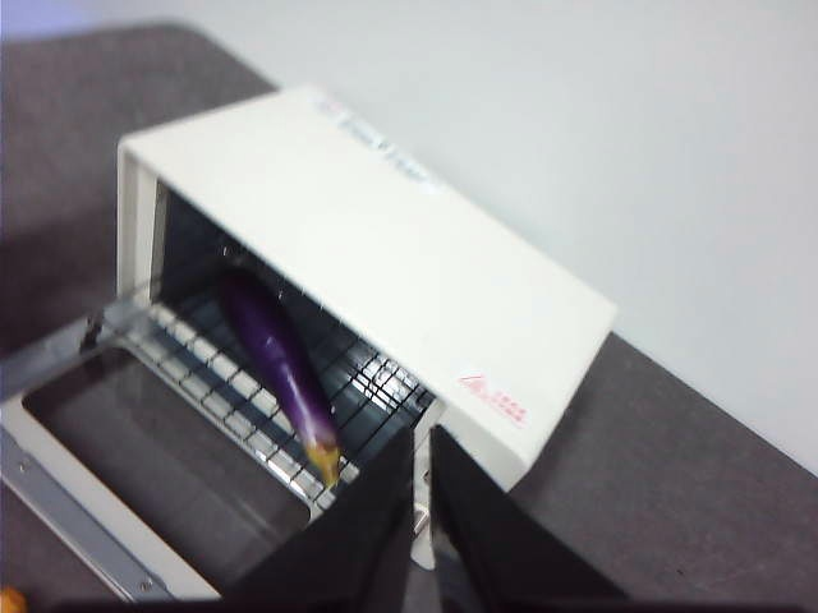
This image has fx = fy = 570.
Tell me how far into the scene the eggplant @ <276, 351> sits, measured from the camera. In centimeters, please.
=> Approximately 46.6 cm.
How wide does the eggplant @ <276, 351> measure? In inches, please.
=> It measures about 1.5 in.
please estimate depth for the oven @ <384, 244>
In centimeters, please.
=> That's 43.9 cm.
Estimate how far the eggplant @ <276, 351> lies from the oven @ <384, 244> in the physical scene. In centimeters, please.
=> Roughly 12.5 cm in a straight line.
